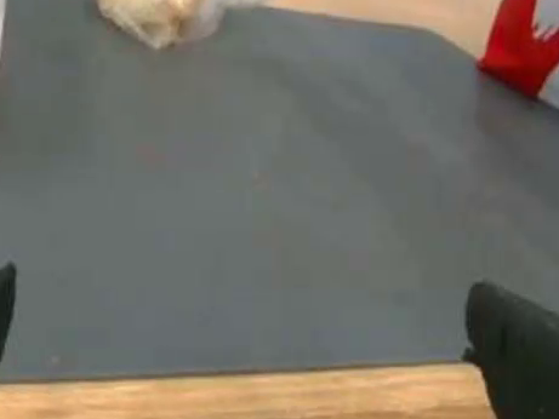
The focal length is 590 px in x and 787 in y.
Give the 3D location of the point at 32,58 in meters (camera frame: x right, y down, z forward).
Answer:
(-0.143, -0.066, 0.334)

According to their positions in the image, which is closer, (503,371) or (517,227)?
(503,371)

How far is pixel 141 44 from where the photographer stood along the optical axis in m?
0.396

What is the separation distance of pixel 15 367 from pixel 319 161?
0.193 metres

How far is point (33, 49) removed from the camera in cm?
34.7

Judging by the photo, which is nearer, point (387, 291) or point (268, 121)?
point (387, 291)

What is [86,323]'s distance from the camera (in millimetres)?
182

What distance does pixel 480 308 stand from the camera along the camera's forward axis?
13.0 cm

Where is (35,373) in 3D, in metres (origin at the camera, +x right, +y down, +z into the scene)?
(-0.071, 0.035, 0.161)

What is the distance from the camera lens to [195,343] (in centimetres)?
18.9

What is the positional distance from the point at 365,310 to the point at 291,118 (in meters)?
0.149

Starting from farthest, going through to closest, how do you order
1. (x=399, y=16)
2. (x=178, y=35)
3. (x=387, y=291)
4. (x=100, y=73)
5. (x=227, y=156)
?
(x=399, y=16), (x=178, y=35), (x=100, y=73), (x=227, y=156), (x=387, y=291)

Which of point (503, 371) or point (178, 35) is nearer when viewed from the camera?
point (503, 371)

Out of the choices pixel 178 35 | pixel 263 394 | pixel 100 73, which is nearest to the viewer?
pixel 263 394

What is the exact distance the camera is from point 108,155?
267 mm

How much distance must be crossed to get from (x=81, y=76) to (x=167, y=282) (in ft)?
0.531

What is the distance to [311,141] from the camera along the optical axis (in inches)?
13.36

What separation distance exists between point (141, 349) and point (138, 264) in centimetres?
3.8

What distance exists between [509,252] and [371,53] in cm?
24.2

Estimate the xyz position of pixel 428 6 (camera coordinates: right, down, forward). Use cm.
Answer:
(16.8, -17.4, 74.8)

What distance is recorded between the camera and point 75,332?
0.583 feet

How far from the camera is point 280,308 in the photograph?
0.215 metres

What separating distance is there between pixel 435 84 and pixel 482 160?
11.3cm
